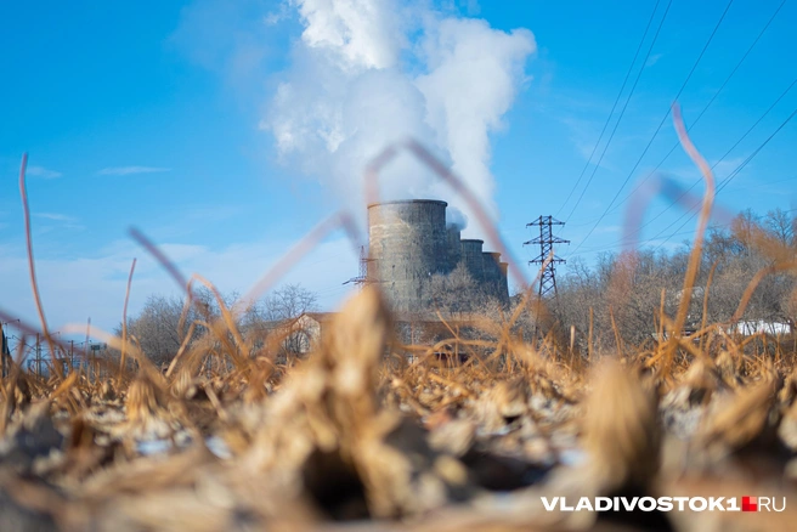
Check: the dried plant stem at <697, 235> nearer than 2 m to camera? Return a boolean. True
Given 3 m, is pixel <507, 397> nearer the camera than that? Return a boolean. True
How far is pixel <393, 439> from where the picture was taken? Around 1.38 m.
